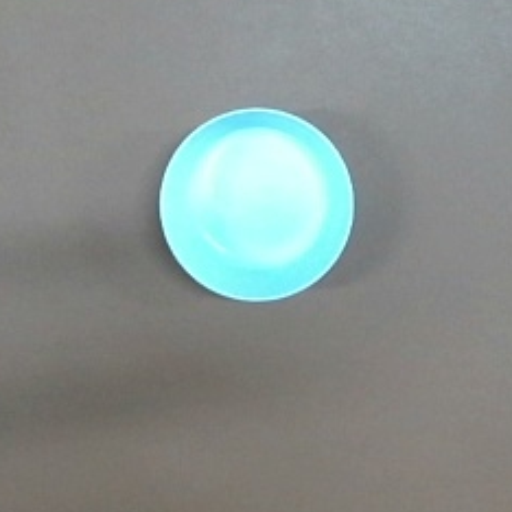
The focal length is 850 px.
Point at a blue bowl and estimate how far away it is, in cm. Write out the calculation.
Location: (257, 184)
Edges: (160, 204), (353, 204)
Span in the image = 353 - 160 = 193 px
Physical span: about 12.4 cm
Depth = focal length * physical span / span in the image = 850 * 12.4 / 193 = 54.6 cm
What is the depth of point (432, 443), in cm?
60.1
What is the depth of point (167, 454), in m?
0.608
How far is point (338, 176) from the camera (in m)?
0.542
